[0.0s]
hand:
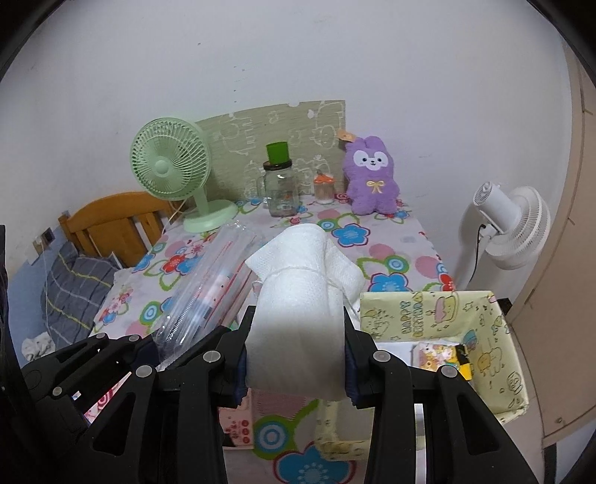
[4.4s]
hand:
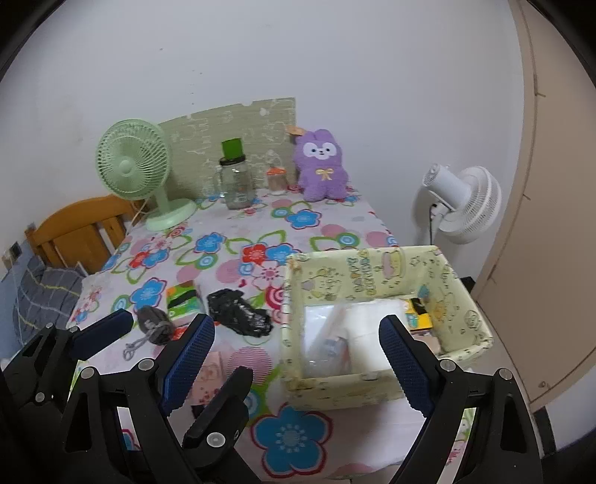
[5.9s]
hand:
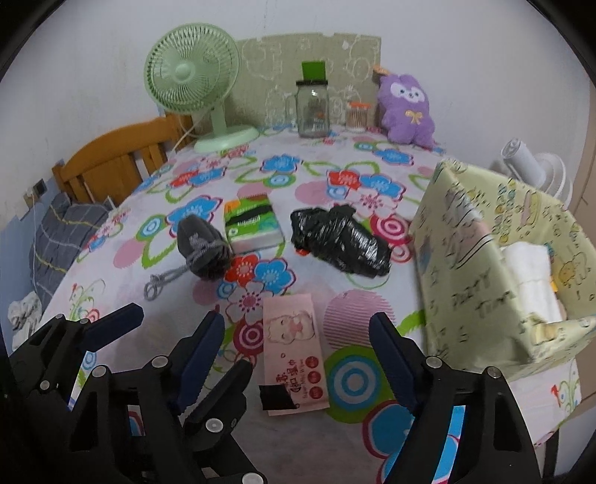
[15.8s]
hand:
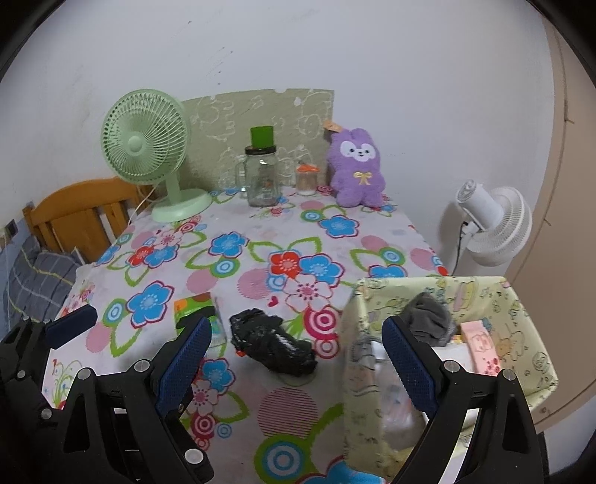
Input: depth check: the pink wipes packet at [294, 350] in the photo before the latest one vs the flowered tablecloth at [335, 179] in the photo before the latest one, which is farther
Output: the flowered tablecloth
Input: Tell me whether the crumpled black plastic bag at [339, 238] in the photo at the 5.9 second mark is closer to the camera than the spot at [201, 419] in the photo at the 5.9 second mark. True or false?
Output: false
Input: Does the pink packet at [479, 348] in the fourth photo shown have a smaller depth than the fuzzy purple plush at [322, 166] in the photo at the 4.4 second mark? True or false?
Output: true
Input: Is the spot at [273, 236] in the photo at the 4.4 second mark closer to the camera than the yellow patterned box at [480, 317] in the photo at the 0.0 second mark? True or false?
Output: false
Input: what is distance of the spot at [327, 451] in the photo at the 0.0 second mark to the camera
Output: ~0.113 meters
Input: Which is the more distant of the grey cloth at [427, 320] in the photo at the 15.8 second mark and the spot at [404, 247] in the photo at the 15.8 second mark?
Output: the spot at [404, 247] in the photo at the 15.8 second mark
